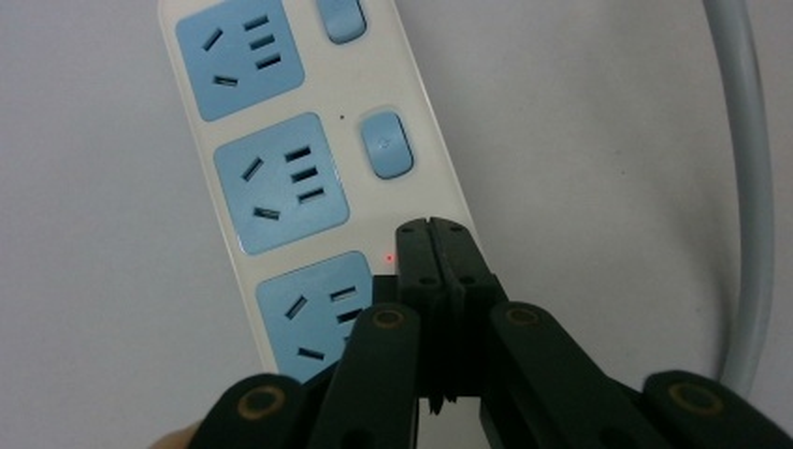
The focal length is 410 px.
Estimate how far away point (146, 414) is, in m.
0.15
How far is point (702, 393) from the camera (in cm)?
5.5
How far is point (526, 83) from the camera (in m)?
0.14
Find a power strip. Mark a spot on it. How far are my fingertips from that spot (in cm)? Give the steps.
Where the fingertips would meet: pixel (433, 248), depth ≈ 11.2 cm
Power strip: pixel (326, 163), depth ≈ 11.7 cm
Forward = object depth - fingertip depth = 11.7 - 11.2 = 0.5 cm
Right of the fingertips ≈ -3.0 cm
Down from the fingertips ≈ -2.4 cm
Straight-line distance = √(forward² + right² + down²) = √(0.5² + (-3.0)² + (-2.4)²) = 3.9 cm
